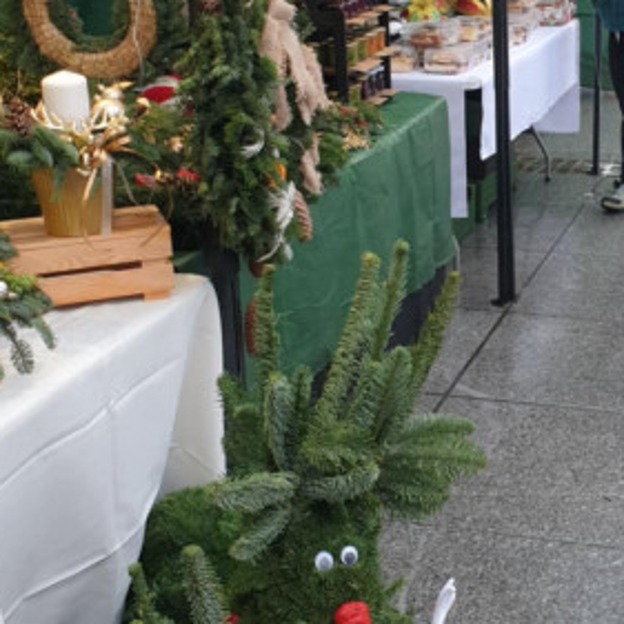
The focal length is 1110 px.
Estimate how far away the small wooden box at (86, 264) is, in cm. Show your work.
Edge pixels: (12, 267), (171, 248)
Physical span ≈ 31.3 cm
Apparent span = √((171 - 12)² + (267 - 248)²) = 160 px
Distance = focal length × physical span / apparent span = 1110 × 31.3 / 160 = 217.1 cm
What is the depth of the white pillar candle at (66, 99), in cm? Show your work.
Edge pixels: (66, 69), (66, 128)
Physical span ≈ 11.5 cm
Apparent span = 128 - 69 = 59 px
Distance = focal length × physical span / apparent span = 1110 × 11.5 / 59 = 216.4 cm
